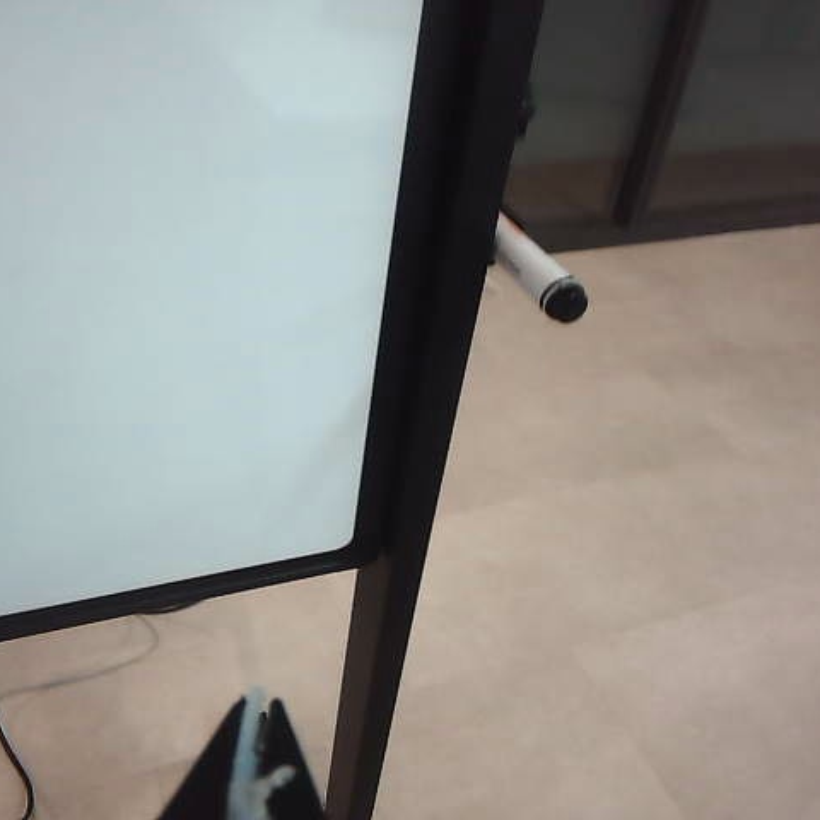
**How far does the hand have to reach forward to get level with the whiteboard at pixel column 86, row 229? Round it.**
19 centimeters

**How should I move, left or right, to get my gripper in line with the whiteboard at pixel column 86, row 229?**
Left

